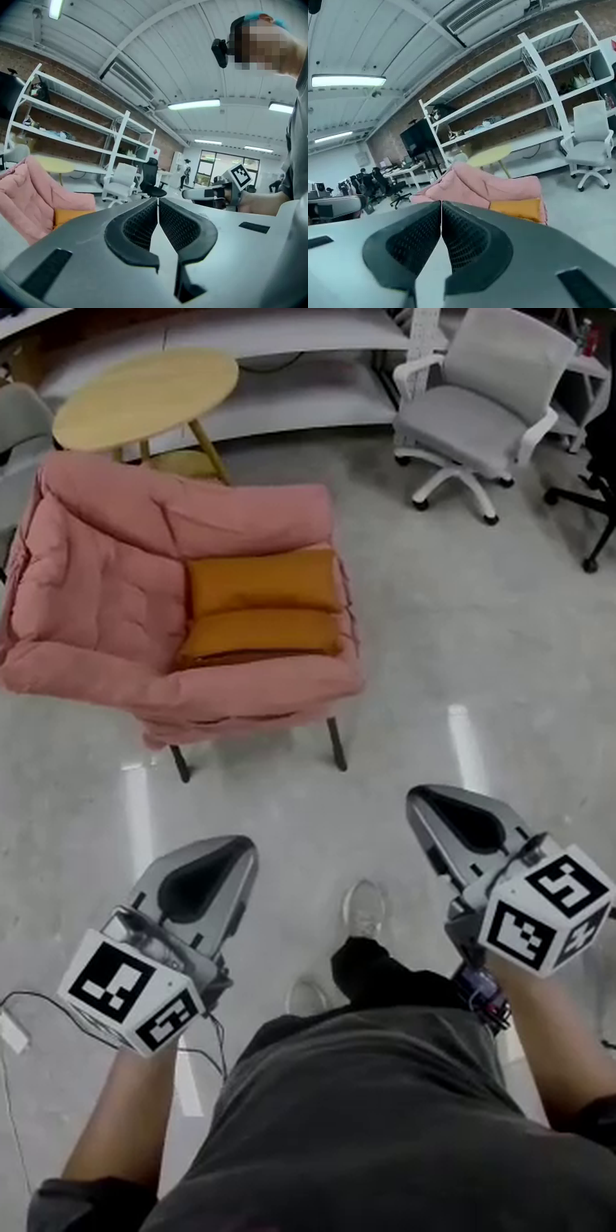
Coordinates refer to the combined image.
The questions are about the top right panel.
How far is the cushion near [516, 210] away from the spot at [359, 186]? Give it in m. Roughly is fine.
roughly 4.5 metres
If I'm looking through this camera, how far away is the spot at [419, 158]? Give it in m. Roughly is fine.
roughly 3.5 metres
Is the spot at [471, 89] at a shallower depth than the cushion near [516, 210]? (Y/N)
N
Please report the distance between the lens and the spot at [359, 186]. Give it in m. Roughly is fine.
roughly 3.2 metres
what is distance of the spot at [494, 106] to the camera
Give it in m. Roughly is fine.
roughly 2.3 metres
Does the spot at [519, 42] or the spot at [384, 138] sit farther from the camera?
the spot at [384, 138]
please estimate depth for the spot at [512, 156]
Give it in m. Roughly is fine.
roughly 2.4 metres
